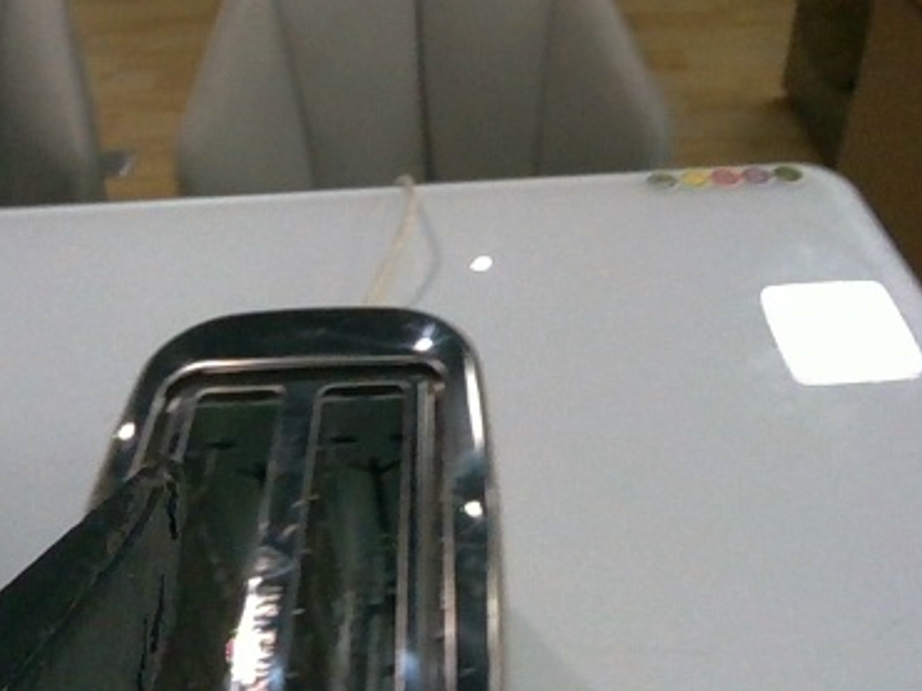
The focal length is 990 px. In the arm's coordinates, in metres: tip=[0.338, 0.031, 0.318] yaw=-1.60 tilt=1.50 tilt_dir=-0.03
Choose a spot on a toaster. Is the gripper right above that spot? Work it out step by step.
Toaster: at (304, 558)
Spot straight below the gripper: below the picture
Error right in the picture: about -0.074 m
Error up in the picture: about 0.163 m
Picture right, in the arm's axes = (cos(yaw), sin(yaw)) = (cos(-1.60), sin(-1.60)) = (-0.029, -1.000)
Picture up, in the arm's axes = (-sin(yaw), cos(yaw)) = (1.000, -0.029)
Move = error right * picture right + error up * picture up = -0.074 * (-0.029, -1.000) + 0.163 * (1.000, -0.029) = (0.165, 0.069) m
New position = tip + move = (0.338, 0.031) + (0.165, 0.069) = (0.503, 0.100) m
Length of the move = sqrt(0.165^2 + 0.069^2) = 0.179 m
Lined up (within 0.02 m)? 0.179 >= 0.02, so no
